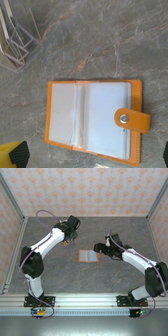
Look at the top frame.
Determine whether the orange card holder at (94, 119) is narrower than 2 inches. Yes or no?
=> No.
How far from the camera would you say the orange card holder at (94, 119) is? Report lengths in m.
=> Somewhere near 0.207 metres.
